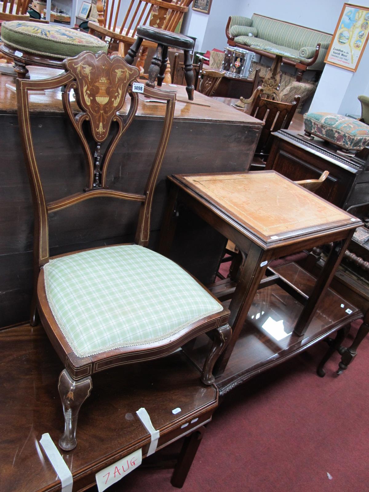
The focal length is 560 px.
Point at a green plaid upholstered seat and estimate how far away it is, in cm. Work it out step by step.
Location: (121, 297)
Edges: (46, 295), (222, 306)
Span in the image = sqrt((222 - 46)**2 + (306 - 295)**2) = 176 px
Real span ~ 38.3 cm
Distance from the camera = focal length * real span / span in the image = 560 * 38.3 / 176 = 121.9 cm
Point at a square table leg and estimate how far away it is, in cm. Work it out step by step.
Location: (244, 299)
Edges: (216, 376), (259, 247)
Span in the image = sqrt((259 - 216)**2 + (376 - 247)**2) = 136 px
Real span ~ 32.7 cm
Distance from the camera = focal length * real span / span in the image = 560 * 32.7 / 136 = 134.6 cm
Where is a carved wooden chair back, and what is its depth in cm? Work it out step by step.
Location: (101, 117)
Edges: (44, 264), (103, 53)
Span in the image = sqrt((103 - 44)**2 + (264 - 53)**2) = 219 px
Real span ~ 49.4 cm
Distance from the camera = focal length * real span / span in the image = 560 * 49.4 / 219 = 126.3 cm
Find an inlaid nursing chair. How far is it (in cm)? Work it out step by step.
Location: (117, 276)
Edges: (75, 444), (84, 51)
Span in the image = sqrt((84 - 75)**2 + (444 - 51)**2) = 393 px
Real span ~ 86.3 cm
Distance from the camera = focal length * real span / span in the image = 560 * 86.3 / 393 = 123.0 cm
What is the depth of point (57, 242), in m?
1.439
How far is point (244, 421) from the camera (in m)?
1.668
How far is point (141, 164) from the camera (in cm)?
148.1
